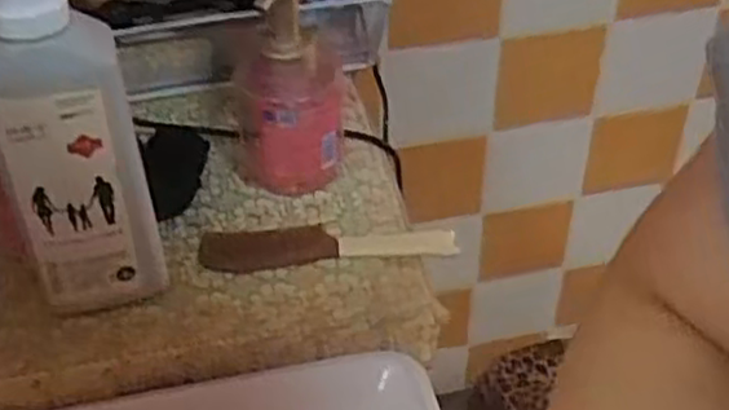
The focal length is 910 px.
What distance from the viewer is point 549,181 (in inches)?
56.12

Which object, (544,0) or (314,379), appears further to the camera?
(544,0)

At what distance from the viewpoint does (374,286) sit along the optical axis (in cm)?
69.6

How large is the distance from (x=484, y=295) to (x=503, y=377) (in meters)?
0.398

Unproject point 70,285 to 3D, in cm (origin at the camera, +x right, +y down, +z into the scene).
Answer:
(-21.2, 5.8, 64.6)

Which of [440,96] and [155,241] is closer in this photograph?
[155,241]

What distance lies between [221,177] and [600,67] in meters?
0.674

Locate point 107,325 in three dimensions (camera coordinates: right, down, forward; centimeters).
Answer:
(-18.6, 8.7, 65.3)

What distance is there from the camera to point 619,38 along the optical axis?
1.239m

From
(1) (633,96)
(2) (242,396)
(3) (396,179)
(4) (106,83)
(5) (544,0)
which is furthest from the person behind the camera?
(1) (633,96)

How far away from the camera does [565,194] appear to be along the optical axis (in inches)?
56.78

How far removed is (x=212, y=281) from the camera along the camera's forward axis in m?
0.695

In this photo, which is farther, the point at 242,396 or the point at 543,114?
the point at 543,114

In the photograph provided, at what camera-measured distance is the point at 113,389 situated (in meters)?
0.643

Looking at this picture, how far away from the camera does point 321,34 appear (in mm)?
936

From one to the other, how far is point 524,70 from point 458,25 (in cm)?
15.2

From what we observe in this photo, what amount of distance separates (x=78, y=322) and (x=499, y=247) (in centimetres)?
91.0

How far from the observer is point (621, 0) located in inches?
49.05

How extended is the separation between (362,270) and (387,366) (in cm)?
7.6

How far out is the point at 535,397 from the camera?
1115mm

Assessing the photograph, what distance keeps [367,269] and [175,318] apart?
0.496 feet

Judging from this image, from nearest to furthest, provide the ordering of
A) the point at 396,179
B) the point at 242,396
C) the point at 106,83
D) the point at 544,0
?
the point at 106,83 < the point at 242,396 < the point at 396,179 < the point at 544,0

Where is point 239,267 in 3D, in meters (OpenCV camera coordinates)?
(-0.097, 0.048, 0.702)
